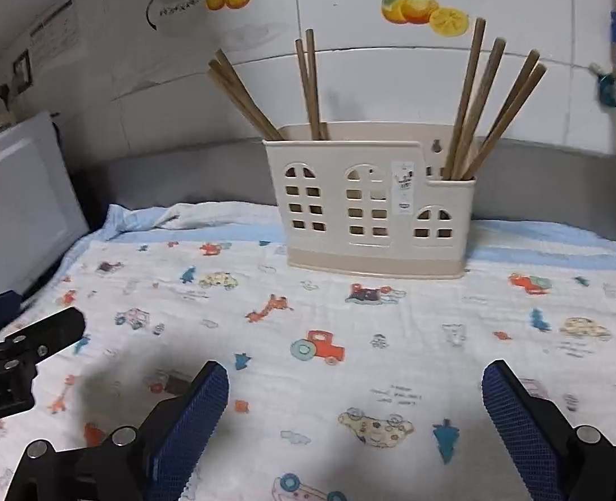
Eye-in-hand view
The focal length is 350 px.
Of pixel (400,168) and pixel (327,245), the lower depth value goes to pixel (400,168).
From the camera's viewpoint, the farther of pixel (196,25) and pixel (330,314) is pixel (196,25).
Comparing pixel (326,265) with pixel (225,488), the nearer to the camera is pixel (225,488).
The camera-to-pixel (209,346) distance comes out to 11.9 in.
